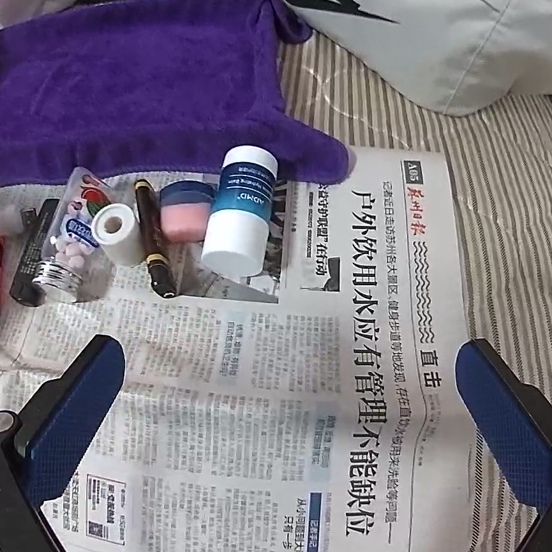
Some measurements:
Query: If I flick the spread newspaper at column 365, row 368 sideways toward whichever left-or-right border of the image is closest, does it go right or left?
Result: Right.
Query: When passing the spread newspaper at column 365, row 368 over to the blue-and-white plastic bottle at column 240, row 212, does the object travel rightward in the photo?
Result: No.
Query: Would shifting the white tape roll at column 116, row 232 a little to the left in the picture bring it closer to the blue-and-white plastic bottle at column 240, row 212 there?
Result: No.
